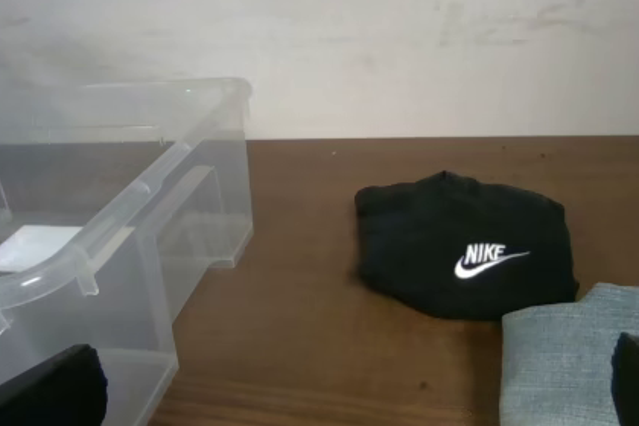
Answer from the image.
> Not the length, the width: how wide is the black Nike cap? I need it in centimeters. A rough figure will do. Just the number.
16
